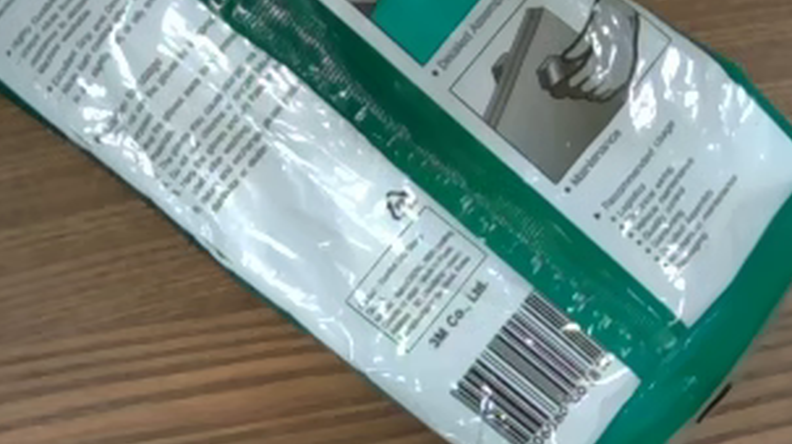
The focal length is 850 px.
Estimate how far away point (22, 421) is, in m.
0.244
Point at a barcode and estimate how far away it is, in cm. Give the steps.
Pixel: (537, 372)
Edges: (491, 425), (574, 324)
Size in the image = sqrt((574 - 491)^2 + (425 - 324)^2) = 131 px
True size: about 3.5 cm
Distance from the camera = focal length * true size / size in the image = 850 * 3.5 / 131 = 22.7 cm
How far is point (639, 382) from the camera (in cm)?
23.5
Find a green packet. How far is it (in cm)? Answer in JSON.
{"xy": [508, 189], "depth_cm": 22.4}
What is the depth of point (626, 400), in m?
0.235
